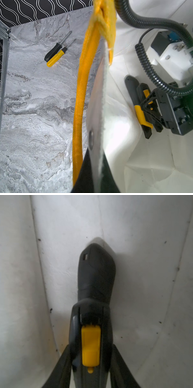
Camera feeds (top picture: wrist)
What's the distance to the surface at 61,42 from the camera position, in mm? 398 millimeters.
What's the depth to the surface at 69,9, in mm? 444 millimeters.
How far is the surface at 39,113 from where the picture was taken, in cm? 36.4 centimeters.
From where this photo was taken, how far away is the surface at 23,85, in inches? 15.7 inches.
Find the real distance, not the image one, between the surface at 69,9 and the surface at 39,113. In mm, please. 417 millimeters.
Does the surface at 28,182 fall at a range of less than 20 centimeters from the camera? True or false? False.
